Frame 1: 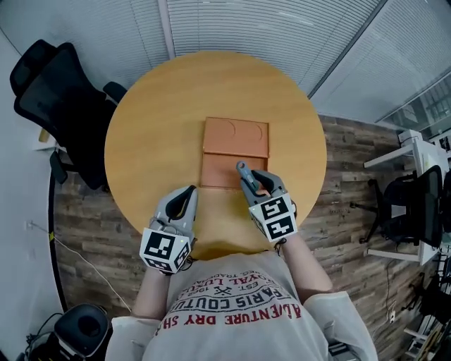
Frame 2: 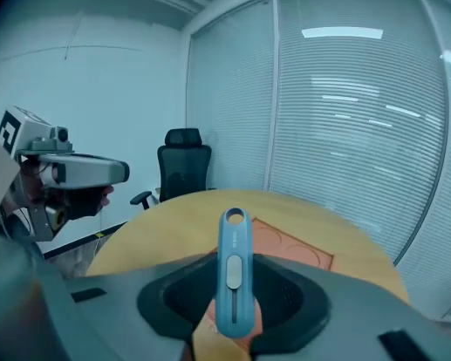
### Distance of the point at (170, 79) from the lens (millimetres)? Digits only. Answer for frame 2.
1402

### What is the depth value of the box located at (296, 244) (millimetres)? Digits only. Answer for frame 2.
282

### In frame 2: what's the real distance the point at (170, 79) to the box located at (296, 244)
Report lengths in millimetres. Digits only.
2021

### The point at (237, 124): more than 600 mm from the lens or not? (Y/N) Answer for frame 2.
Y

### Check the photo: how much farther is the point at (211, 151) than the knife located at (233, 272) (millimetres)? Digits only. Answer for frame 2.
1177

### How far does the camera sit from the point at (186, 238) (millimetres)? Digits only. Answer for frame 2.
405

